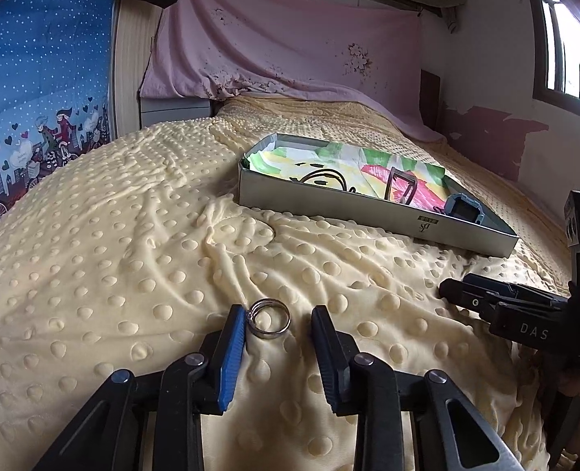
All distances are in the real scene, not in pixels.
**Question:** Please determine how far apart pixel 229,247 and pixel 370,287 are.
**Answer:** About 10 cm

**Question:** Please determine how far apart pixel 296,316 and pixel 171,360 are.
**Answer:** About 6 cm

**Question:** Please determine how far apart pixel 218,236 and pixel 270,384 are.
**Answer:** About 12 cm

**Question:** How far does pixel 229,247 lie from the point of view of this shot?
**Answer:** About 17 cm

